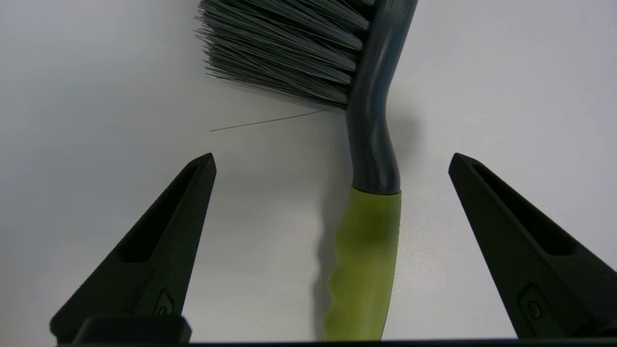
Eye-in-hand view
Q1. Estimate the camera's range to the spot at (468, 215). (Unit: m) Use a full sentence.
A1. The spot at (468, 215) appears at a camera distance of 0.108 m.

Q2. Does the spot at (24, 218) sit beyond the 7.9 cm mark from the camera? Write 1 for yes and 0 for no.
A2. 1

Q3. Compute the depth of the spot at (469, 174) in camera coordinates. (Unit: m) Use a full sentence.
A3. The spot at (469, 174) sits 0.106 m from the camera.

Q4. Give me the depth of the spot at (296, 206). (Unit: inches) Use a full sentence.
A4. In camera coordinates, the spot at (296, 206) has a depth of 6.2 in.

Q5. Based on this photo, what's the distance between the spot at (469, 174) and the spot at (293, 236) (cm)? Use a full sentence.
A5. A straight line from the spot at (469, 174) to the spot at (293, 236) would be 8.9 cm long.

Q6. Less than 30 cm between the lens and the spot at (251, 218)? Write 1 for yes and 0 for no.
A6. 1

